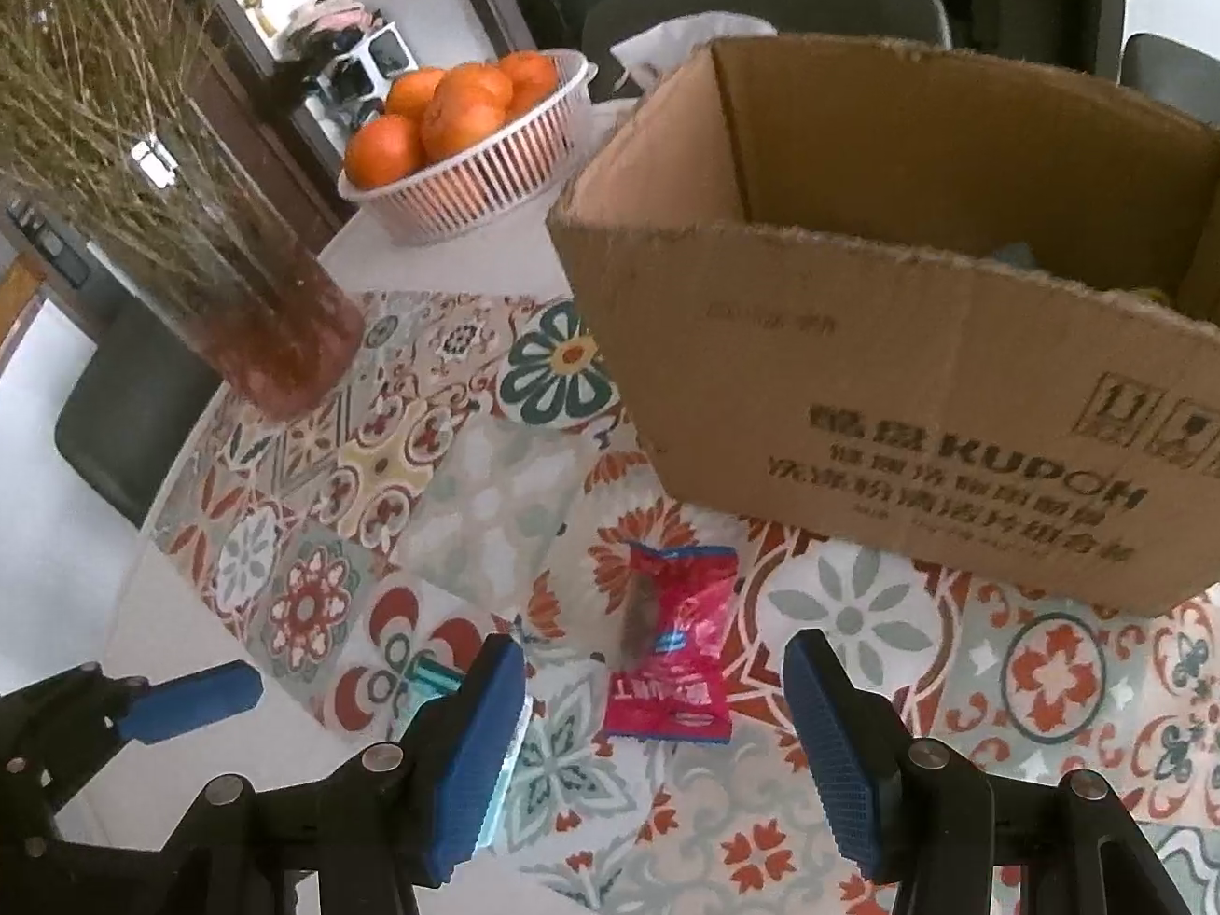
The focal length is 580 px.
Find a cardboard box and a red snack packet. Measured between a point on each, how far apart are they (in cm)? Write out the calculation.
Cardboard box: at (970, 412), depth ≈ 12.8 cm
Red snack packet: at (672, 646), depth ≈ 20.3 cm
Difference in the image plane ≈ 10.5 cm
Depth difference = 20.3 - 12.8 = 7.5 cm
Distance = √(difference in the image plane² + depth difference²) = √(10.5² + 7.5²) = 12.9 cm
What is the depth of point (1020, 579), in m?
0.193
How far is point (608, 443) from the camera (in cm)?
29.1
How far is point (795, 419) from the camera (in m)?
0.164
